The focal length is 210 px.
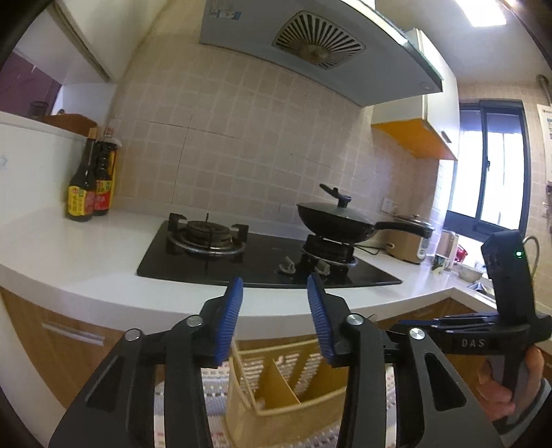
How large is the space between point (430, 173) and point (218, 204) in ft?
4.444

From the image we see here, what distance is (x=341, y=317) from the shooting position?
3.23 inches

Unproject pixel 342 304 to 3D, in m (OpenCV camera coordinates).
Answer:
(0.031, 0.036, 0.091)

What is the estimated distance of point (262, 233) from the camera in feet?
3.042

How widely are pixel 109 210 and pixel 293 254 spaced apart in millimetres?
708

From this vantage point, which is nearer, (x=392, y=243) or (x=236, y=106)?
(x=236, y=106)

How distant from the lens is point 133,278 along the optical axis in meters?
0.289

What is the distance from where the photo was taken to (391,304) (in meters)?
0.441

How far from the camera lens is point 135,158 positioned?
0.654 meters

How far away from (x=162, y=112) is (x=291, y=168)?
598mm

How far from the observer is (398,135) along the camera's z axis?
40.10 inches

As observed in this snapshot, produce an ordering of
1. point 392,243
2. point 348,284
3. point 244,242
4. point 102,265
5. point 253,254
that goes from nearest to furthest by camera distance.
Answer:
point 102,265 < point 348,284 < point 253,254 < point 244,242 < point 392,243

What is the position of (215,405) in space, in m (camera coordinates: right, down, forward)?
(-0.086, 0.252, 0.215)

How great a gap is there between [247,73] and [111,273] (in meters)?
0.877

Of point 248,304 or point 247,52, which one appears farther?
point 247,52

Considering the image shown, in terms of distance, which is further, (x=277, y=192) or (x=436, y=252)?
(x=436, y=252)

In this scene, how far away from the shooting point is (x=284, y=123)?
2.767ft

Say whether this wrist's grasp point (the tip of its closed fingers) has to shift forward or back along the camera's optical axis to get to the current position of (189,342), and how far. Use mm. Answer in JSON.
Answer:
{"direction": "back", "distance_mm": 62}

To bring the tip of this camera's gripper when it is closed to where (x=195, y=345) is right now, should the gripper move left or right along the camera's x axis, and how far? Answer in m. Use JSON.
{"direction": "left", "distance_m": 0.032}

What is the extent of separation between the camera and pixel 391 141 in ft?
3.599

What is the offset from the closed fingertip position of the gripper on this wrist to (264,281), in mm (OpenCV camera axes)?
(-22, 71, 287)

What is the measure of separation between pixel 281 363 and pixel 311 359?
0.144 ft

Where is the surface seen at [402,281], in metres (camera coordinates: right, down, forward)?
(0.418, 0.175, 0.600)

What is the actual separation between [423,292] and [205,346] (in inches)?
28.45

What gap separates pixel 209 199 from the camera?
2.661 feet

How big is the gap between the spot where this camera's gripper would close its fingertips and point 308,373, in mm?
190

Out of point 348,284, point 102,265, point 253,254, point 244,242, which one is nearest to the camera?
point 102,265
